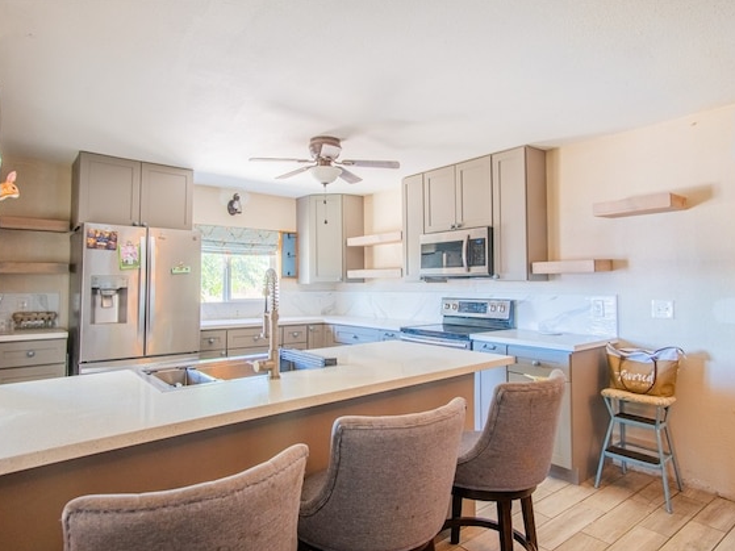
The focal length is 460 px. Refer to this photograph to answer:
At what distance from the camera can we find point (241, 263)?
200 inches

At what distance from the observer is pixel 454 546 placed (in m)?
2.17

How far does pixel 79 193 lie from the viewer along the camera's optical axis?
3509 millimetres

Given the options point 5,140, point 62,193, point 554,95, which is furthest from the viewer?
point 62,193

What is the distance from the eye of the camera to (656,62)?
2.19m

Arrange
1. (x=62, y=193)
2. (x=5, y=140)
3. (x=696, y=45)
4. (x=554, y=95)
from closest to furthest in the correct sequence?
(x=696, y=45)
(x=554, y=95)
(x=5, y=140)
(x=62, y=193)

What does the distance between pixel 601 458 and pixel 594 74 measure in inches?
88.7

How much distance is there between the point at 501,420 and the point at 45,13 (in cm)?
229

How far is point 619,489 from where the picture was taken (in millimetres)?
2793

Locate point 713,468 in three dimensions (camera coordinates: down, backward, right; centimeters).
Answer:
(116, -278, 208)

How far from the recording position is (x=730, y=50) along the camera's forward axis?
2.08 metres

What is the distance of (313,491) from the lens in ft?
4.57

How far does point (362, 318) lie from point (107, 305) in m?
2.48

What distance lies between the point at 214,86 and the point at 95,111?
2.87 feet

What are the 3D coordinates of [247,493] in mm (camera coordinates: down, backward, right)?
(407, -851, -224)

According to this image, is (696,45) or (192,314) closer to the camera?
(696,45)

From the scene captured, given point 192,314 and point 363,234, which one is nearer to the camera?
point 192,314

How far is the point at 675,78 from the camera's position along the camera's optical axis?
7.76 feet

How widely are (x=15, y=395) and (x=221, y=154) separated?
249 cm

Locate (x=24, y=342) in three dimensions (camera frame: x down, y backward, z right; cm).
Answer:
(47, -321, -243)

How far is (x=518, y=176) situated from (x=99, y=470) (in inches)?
126

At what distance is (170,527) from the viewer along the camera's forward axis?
2.58ft

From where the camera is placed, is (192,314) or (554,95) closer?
(554,95)
